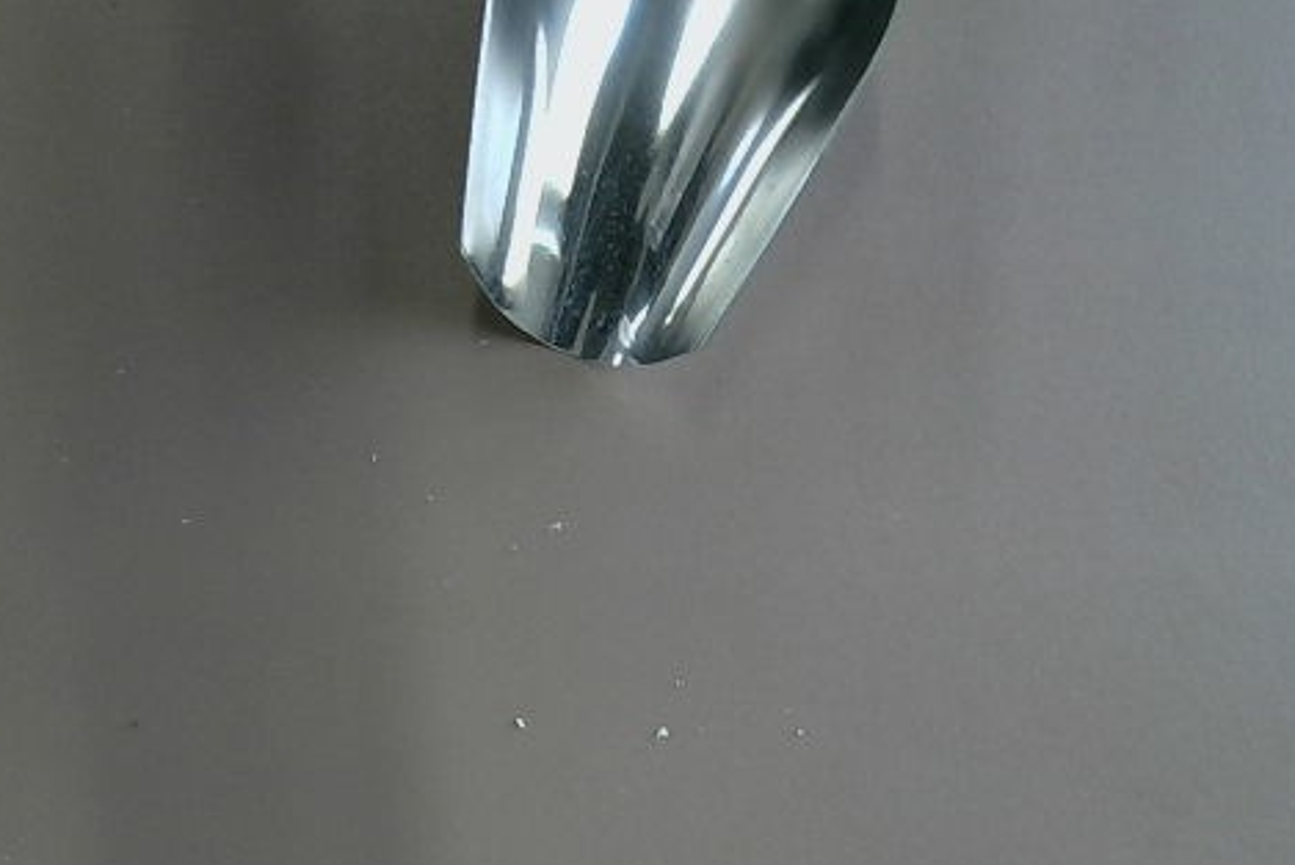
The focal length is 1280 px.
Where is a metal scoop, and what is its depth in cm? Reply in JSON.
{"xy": [675, 53], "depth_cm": 31.6}
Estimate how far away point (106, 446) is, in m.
0.34
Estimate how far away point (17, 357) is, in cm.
34.3
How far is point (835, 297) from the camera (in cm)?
34.3
